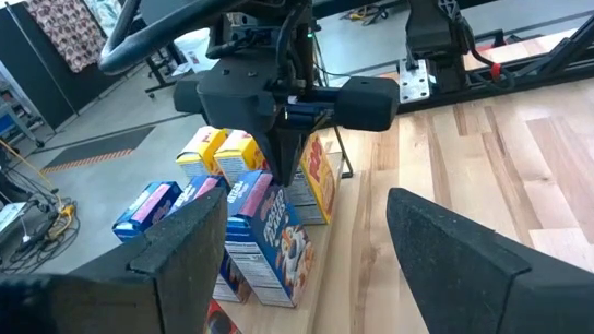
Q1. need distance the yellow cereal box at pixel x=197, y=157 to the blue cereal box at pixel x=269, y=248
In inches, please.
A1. 6.4

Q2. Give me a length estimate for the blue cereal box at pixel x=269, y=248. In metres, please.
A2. 0.133

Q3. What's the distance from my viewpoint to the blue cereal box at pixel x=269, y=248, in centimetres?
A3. 31.1

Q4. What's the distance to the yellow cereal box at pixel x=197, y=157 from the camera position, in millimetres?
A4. 426

